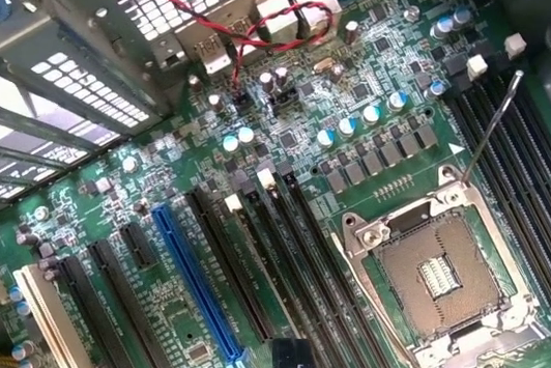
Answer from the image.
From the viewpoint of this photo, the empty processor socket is 21.4 cm away.
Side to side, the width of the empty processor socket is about 4.9 cm.
